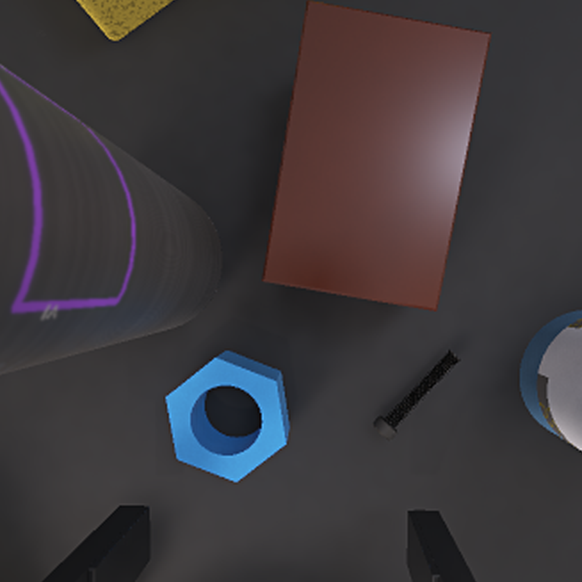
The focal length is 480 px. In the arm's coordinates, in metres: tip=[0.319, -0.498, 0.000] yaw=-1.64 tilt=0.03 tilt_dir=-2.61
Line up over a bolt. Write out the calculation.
Bolt: at (413, 397)
Spot straight below the gripper: (285, 493)
Offset right in the picture ≈ 0.047 m
Offset up in the picture ≈ 0.040 m
Picture right, in the arm's axes = (cos(yaw), sin(yaw)) = (cos(-1.64), sin(-1.64)) = (-0.069, -0.998)
Picture up, in the arm's axes = (-sin(yaw), cos(yaw)) = (0.998, -0.069)
Move = offset right * picture right + offset up * picture up = 0.047 * (-0.069, -0.998) + 0.040 * (0.998, -0.069) = (0.037, -0.050) m
Goal = tip + move = (0.319, -0.498) + (0.037, -0.050) = (0.356, -0.548) m
Length of the move = sqrt(0.037^2 + (-0.050)^2) = 0.062 m
Lined up already (within 0.02 m)? 0.062 >= 0.02, so no
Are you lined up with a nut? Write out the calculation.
Nut: at (214, 444)
Spot straight below the gripper: (285, 493)
Offset right in the picture ≈ -0.025 m
Offset up in the picture ≈ 0.024 m
Picture right, in the arm's axes = (cos(yaw), sin(yaw)) = (cos(-1.64), sin(-1.64)) = (-0.069, -0.998)
Picture up, in the arm's axes = (-sin(yaw), cos(yaw)) = (0.998, -0.069)
Move = offset right * picture right + offset up * picture up = -0.025 * (-0.069, -0.998) + 0.024 * (0.998, -0.069) = (0.026, 0.023) m
Goal = tip + move = (0.319, -0.498) + (0.026, 0.023) = (0.345, -0.475) m
Length of the move = sqrt(0.026^2 + 0.023^2) = 0.035 m
Lined up (within 0.02 m)? 0.035 >= 0.02, so no
